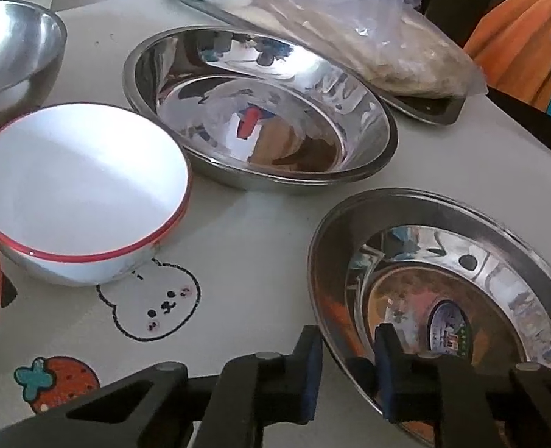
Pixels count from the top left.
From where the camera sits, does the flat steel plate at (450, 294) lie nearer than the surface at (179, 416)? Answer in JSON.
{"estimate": false}

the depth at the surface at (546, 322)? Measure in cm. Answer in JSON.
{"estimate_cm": 20.5}

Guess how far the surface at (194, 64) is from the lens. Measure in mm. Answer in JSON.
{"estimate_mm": 274}

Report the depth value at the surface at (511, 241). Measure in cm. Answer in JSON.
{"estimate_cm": 22.9}

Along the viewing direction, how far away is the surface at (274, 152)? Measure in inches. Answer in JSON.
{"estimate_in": 9.9}

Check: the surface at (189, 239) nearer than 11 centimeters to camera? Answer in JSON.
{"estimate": false}

